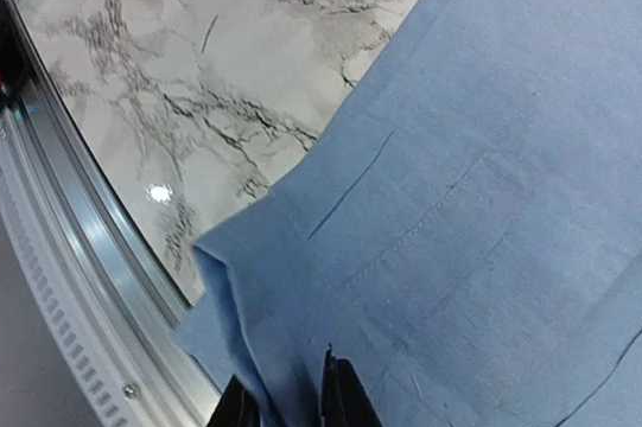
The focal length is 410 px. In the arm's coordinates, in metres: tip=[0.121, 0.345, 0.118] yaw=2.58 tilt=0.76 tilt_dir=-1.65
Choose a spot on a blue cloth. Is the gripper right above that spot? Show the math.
Blue cloth: at (463, 237)
Going straight down, the gripper lands at: (279, 387)
Gap right in the picture ~ 0.049 m
Gap up in the picture ~ 0.039 m
Picture right, in the arm's axes = (cos(yaw), sin(yaw)) = (cos(2.58), sin(2.58)) = (-0.846, 0.533)
Picture up, in the arm's axes = (-sin(yaw), cos(yaw)) = (-0.533, -0.846)
Move = gap right * picture right + gap up * picture up = 0.049 * (-0.846, 0.533) + 0.039 * (-0.533, -0.846) = (-0.062, -0.007) m
Goal = tip + move = (0.121, 0.345) + (-0.062, -0.007) = (0.059, 0.338) m
Length of the move = sqrt((-0.062)**2 + (-0.007)**2) = 0.062 m
Lined up (within 0.02 m)? 0.062 >= 0.02, so no
